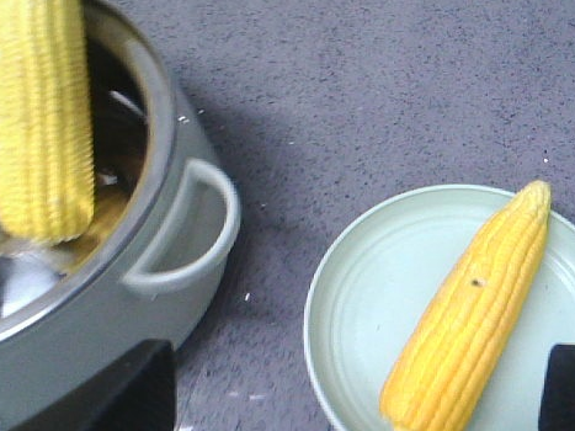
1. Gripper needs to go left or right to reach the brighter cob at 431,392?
right
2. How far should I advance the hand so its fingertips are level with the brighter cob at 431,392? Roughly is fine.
17 centimeters
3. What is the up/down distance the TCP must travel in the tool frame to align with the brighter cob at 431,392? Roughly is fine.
down: 12 centimeters
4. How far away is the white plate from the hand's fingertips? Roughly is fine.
28 centimeters
